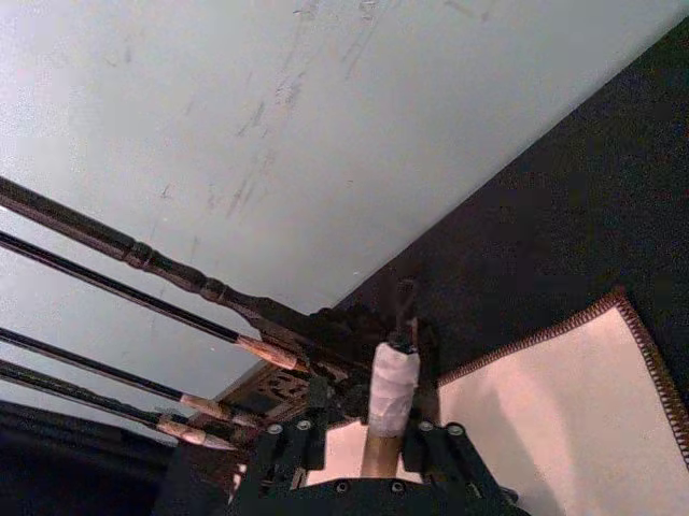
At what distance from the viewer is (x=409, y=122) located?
0.320 meters

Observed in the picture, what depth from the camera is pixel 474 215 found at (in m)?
0.341

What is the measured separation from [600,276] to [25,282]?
2.088ft

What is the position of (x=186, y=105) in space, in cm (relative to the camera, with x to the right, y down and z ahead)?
(-12.1, -11.9, 32.8)

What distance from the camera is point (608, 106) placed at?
26.5 centimetres

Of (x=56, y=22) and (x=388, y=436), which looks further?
(x=56, y=22)

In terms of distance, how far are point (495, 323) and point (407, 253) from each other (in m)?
0.151

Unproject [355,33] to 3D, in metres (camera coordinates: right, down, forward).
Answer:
(0.009, -0.148, 0.276)

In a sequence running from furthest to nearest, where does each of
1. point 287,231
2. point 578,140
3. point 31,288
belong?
point 31,288 > point 287,231 > point 578,140

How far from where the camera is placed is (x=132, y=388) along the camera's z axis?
2.573 feet

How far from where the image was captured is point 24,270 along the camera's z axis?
0.524 meters

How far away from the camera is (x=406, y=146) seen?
337 millimetres

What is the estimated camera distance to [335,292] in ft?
1.619

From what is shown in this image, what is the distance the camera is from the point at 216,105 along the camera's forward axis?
0.326m

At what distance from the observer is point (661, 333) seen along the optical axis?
181mm

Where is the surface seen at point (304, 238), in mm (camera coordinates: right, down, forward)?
(-38, -20, 429)

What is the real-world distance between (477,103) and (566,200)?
96mm

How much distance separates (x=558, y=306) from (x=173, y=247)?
381mm

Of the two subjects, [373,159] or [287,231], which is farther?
[287,231]

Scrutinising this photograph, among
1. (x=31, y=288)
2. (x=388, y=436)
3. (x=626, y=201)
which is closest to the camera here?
(x=388, y=436)

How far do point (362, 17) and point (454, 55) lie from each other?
6.6 cm

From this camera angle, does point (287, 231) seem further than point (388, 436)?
Yes

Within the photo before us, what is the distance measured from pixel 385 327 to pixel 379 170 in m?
0.137
